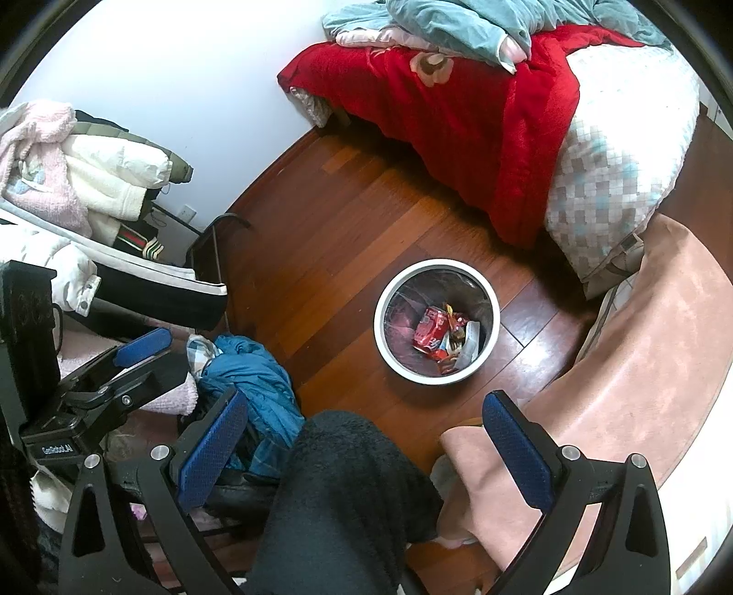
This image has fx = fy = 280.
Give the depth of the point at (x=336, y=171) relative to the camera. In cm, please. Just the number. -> 121.9
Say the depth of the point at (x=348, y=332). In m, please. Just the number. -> 0.923
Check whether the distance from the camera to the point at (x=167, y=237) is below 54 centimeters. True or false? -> false
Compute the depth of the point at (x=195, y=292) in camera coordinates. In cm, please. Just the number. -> 72.3
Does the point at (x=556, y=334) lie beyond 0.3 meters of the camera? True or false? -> true
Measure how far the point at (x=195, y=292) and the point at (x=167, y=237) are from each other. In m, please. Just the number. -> 0.867
